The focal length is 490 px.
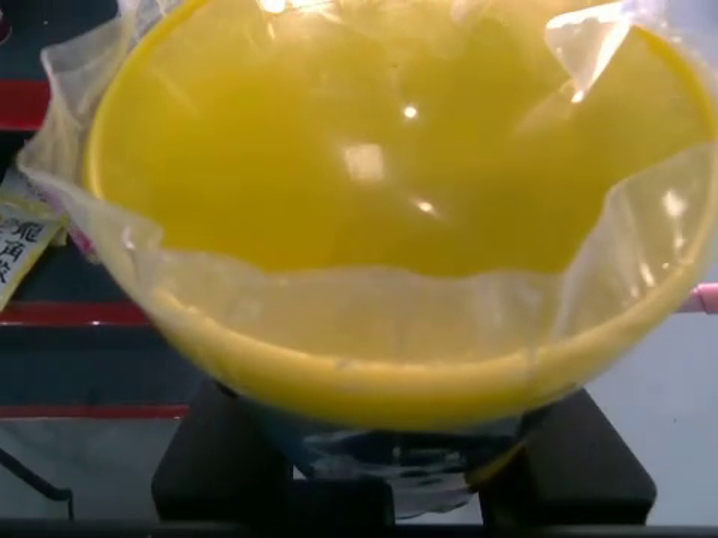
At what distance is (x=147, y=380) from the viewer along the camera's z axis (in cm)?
105.1

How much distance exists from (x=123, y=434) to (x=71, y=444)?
0.115 m

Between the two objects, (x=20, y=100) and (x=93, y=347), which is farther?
(x=93, y=347)

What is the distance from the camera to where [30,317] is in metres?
0.709

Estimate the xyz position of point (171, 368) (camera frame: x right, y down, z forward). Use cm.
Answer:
(-41.6, 22.0, 106.5)

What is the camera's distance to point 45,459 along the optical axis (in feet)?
3.481

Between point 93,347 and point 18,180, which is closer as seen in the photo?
point 18,180

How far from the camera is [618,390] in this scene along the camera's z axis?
1397 mm

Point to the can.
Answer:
(397, 195)

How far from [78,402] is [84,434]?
126 millimetres

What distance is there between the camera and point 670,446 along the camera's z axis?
1346mm

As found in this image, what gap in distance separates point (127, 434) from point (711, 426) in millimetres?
1517

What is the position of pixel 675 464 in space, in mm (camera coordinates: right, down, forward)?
(821, 509, 1326)

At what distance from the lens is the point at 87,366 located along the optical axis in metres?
1.046

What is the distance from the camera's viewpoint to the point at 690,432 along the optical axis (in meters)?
1.372

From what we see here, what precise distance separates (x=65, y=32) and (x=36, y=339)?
87.9 centimetres

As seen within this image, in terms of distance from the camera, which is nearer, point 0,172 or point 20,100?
point 20,100

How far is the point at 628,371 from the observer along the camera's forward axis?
4.637ft
